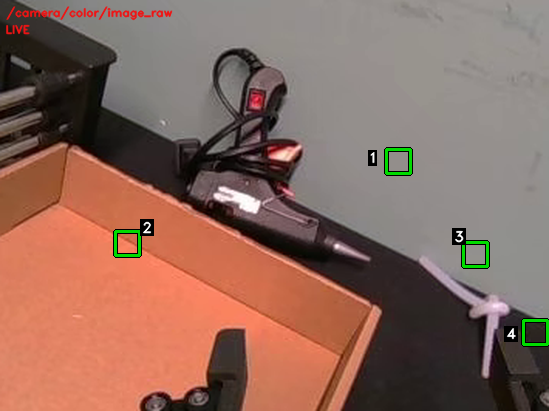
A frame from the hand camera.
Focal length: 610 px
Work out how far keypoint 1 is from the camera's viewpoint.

Looking through the camera, keypoint 1 is about 40.1 centimeters away.

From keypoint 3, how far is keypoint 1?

The estimated distance from keypoint 1 to keypoint 3 is 8.3 centimeters.

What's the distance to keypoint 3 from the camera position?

Keypoint 3 lies at roughly 40.6 centimeters from the camera.

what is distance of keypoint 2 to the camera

Keypoint 2 lies at roughly 36.3 centimeters from the camera.

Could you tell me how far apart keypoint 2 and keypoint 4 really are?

The distance separating keypoint 2 and keypoint 4 is roughly 26.8 centimeters.

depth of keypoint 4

In this image, the depth of keypoint 4 is roughly 39.6 centimeters.

